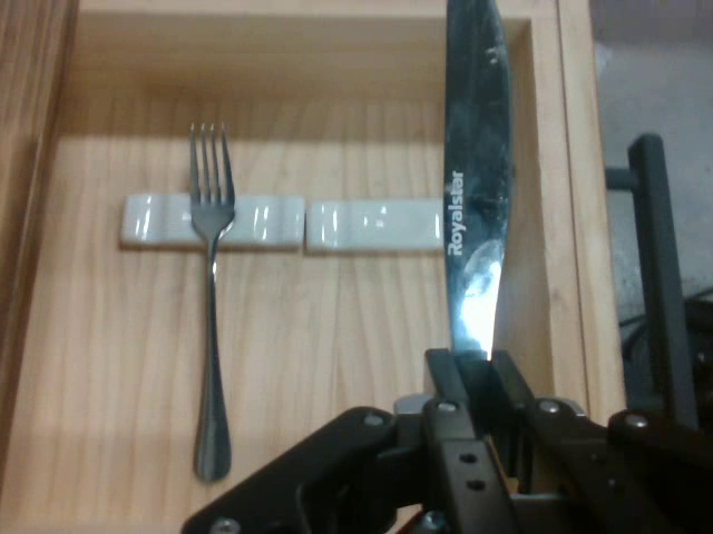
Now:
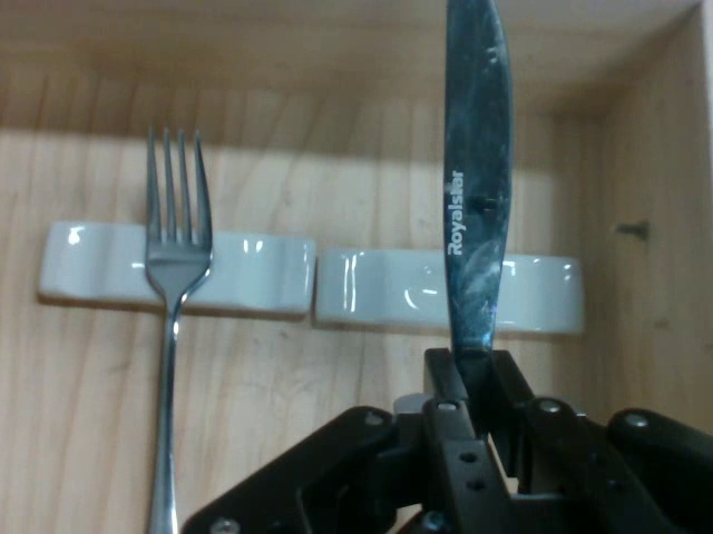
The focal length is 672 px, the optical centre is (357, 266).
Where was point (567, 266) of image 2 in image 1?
hidden
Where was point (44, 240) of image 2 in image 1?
[120, 209]
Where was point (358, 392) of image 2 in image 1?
[338, 296]
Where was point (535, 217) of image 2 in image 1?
hidden
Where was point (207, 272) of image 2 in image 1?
[233, 221]
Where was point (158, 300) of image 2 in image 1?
[201, 242]
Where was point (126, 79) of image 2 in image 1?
[169, 98]
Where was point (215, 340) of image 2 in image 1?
[240, 268]
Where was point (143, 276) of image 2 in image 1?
[190, 225]
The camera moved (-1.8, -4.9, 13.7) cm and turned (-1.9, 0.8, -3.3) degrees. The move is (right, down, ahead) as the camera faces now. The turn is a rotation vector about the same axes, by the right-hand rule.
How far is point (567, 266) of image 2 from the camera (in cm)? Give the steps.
In image 1: hidden, so can't triangulate
Depth ≈ 29.6 cm
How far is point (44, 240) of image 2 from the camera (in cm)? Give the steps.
In image 1: (120, 209)
Lens distortion: small
Without the rotation = (120, 209) rotated by (1.9, -0.8, 3.3) degrees = (113, 172)
Shift in x = 113 - 44 = 69 px
Pixels from centre = 113 - 357 = -244 px
Depth = (focal length * move right - pixels from centre * move ahead) / shift = (672 * (-1.8) - (-244) * 13.7) / 69 = (-1209.6 - (-3342.8)) / 69 = 2133.2 / 69 = 30.9 cm
